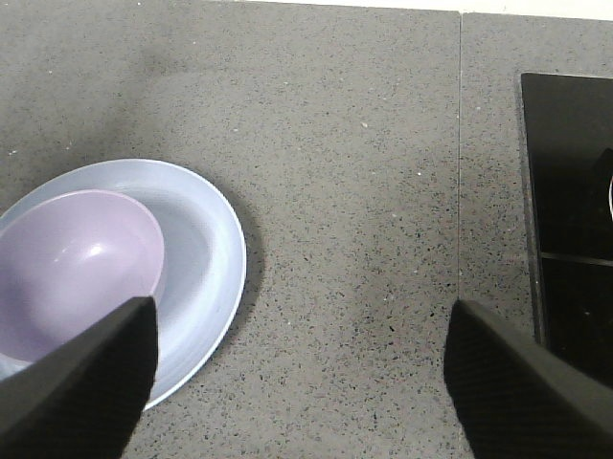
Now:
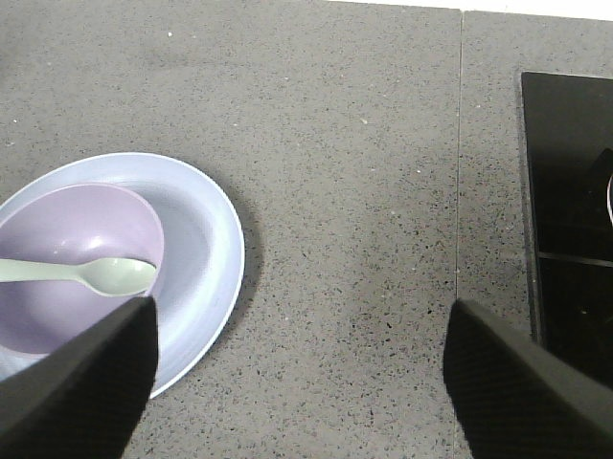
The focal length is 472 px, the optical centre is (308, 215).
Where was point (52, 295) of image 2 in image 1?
[55, 303]
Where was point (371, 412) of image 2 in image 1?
[374, 416]
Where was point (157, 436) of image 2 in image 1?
[161, 442]
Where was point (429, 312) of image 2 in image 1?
[432, 314]
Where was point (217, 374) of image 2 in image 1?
[220, 379]
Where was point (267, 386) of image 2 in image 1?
[270, 391]
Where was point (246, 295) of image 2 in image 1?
[248, 300]
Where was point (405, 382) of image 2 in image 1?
[409, 385]
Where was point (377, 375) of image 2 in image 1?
[381, 379]
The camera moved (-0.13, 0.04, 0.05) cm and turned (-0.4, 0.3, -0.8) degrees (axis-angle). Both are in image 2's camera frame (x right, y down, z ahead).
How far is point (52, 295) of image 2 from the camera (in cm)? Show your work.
Match in image 1: (55, 303)
Lens distortion: small
Without the rotation = (55, 303) rotated by (0.4, -0.3, 0.8) degrees = (51, 296)
Parallax in x = 51 − 52 = -1 px, too small to triangulate
Depth ≈ 37.4 cm
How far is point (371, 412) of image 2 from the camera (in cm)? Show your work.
Match in image 1: (374, 416)
Lens distortion: small
Without the rotation = (374, 416) rotated by (0.4, -0.3, 0.8) degrees = (369, 413)
Parallax in x = 369 − 371 = -2 px, too small to triangulate
Depth ≈ 32.7 cm
